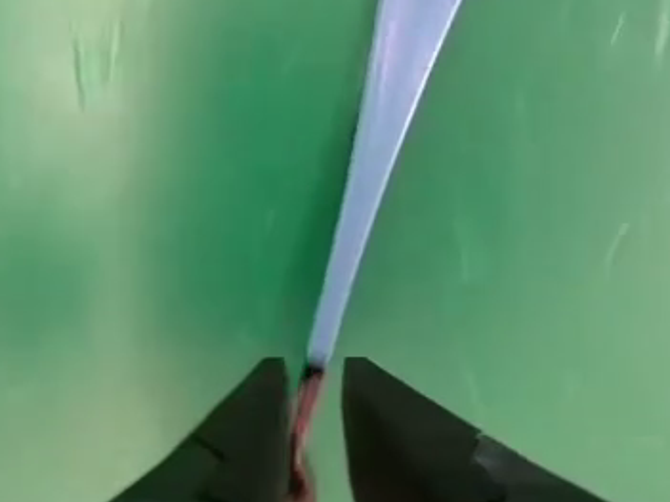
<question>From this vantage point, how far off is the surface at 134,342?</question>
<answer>11.2 cm.</answer>
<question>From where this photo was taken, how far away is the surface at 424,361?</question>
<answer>12.4 cm.</answer>
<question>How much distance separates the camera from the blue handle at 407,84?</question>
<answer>11.0 cm.</answer>
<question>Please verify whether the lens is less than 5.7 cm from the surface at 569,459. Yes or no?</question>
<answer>No.</answer>
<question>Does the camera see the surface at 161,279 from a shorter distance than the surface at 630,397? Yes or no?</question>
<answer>Yes.</answer>
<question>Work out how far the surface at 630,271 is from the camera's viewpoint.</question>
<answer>12.8 cm.</answer>
